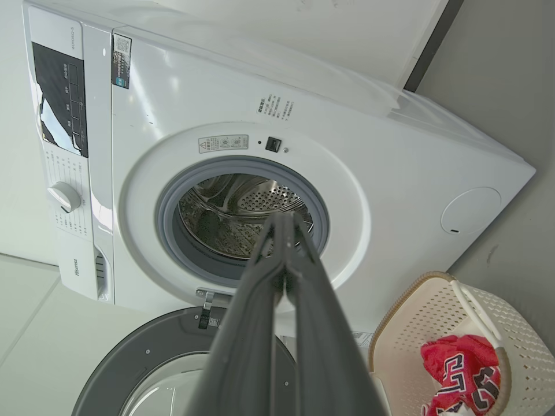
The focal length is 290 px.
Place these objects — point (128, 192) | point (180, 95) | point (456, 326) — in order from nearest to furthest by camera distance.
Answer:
point (180, 95) < point (128, 192) < point (456, 326)

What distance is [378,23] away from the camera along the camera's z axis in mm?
850

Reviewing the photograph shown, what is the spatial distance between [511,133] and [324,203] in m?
0.434

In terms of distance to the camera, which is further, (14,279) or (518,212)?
(14,279)

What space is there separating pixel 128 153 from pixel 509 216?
70.8 centimetres

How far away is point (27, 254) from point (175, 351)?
4.224ft

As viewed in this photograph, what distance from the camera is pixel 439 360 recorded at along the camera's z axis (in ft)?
1.792

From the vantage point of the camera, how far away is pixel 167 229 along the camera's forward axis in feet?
1.879

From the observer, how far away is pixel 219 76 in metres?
0.381

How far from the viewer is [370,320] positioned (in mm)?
731

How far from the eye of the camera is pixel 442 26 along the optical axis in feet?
2.784

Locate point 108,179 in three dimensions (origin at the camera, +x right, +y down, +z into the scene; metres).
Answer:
(-0.287, -0.048, 0.483)

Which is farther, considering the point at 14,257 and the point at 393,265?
the point at 14,257

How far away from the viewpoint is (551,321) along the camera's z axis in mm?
435

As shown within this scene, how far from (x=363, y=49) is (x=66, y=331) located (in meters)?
1.622

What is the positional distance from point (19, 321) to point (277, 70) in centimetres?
151.7

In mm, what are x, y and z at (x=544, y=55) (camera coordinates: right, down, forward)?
(536, -305, 536)

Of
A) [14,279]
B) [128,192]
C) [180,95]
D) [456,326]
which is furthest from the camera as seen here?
[14,279]

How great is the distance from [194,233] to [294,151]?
0.323 m

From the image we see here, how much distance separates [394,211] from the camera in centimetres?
52.2

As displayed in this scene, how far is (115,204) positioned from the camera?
51.2 centimetres

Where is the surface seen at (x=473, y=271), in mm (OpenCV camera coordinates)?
(420, 135, 598)
